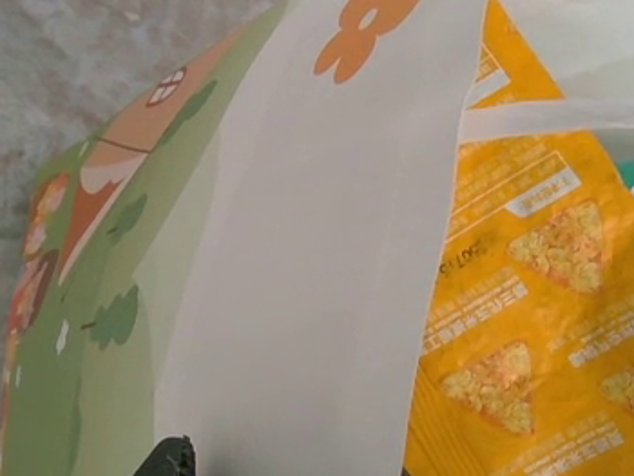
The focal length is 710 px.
Find the depth of the white bag wall near <281, 332>. I need it in inches.
3.5
Please tell me the depth of the point at <435, 216> as seen from the camera. I need it in inches.
3.0
So which is further, the point at <17, 295> or the point at <386, 116>?
point at <17, 295>
I want the one farther from the camera, the point at <321, 286> or the point at <11, 230>.
point at <11, 230>
Range to the point at <24, 118>? I need it in inches.
12.8
the camera and the point at <78, 26> less than 30 inches apart? Write 1 for yes and 0 for no.
1
